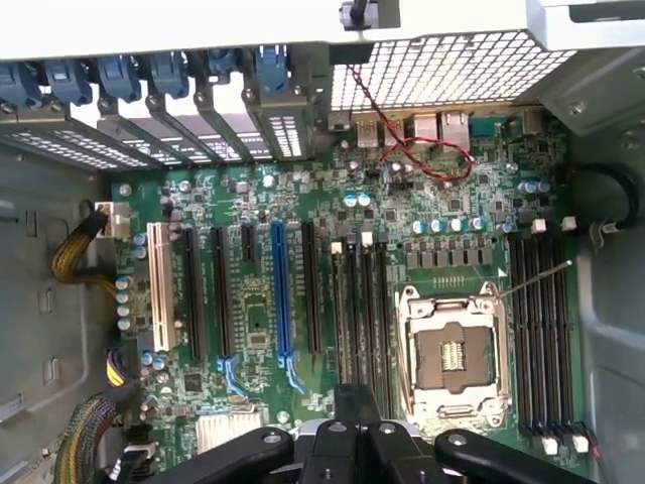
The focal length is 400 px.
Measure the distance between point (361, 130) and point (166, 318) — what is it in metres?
0.178

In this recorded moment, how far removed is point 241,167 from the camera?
27.6 cm

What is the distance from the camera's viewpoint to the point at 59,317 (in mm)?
226

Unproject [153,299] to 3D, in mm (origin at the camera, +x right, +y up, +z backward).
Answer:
(-111, -35, -261)

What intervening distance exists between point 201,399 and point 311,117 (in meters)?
0.206

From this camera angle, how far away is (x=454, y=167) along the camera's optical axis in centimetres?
27.6

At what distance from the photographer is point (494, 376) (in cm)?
27.6

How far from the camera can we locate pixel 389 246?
27.6cm

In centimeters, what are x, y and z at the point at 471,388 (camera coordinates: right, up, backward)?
(10.4, -9.9, -27.5)

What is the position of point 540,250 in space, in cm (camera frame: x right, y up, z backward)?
(15.2, -0.3, -27.3)

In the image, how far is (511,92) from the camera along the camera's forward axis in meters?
0.226

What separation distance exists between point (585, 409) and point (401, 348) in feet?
0.446

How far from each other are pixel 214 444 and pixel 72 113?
0.719 feet

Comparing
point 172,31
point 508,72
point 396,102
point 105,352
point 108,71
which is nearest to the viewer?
point 172,31

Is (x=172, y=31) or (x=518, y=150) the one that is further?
(x=518, y=150)

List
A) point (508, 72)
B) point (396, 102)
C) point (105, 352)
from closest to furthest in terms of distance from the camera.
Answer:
1. point (508, 72)
2. point (396, 102)
3. point (105, 352)

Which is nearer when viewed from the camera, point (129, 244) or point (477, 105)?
point (477, 105)

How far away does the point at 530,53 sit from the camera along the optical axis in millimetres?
179

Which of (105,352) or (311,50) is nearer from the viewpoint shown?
(311,50)

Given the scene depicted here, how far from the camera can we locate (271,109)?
0.562 ft

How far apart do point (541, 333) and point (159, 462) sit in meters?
0.283

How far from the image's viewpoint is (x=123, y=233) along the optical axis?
10.46 inches

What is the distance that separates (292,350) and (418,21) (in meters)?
0.211
